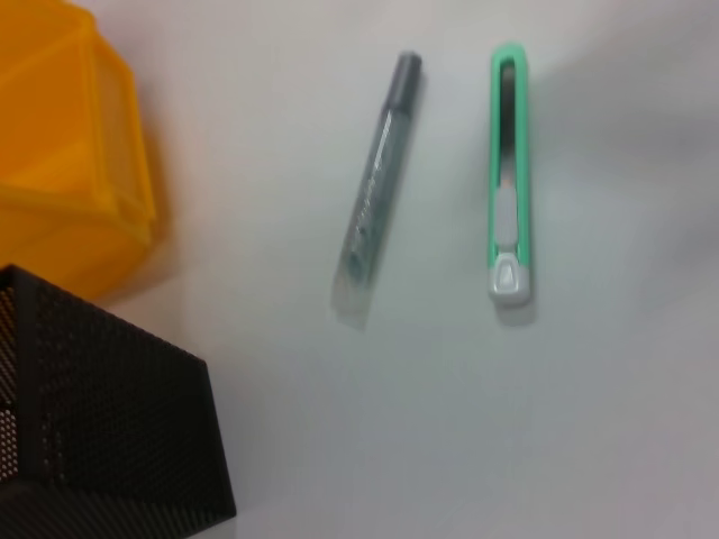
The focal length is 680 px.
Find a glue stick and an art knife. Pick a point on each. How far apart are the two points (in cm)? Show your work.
Glue stick: at (376, 192), depth ~ 33.9 cm
Art knife: at (508, 185), depth ~ 31.2 cm
Difference across the image ~ 5.9 cm
Depth difference = 33.9 - 31.2 = 2.7 cm
Straight-line distance = sqrt(difference across the image**2 + depth difference**2) = sqrt(5.9**2 + 2.7**2) = 6.5 cm
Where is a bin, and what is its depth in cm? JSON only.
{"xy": [66, 168], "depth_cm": 43.5}
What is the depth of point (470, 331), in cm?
28.9
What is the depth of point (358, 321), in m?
0.312
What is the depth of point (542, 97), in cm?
33.7
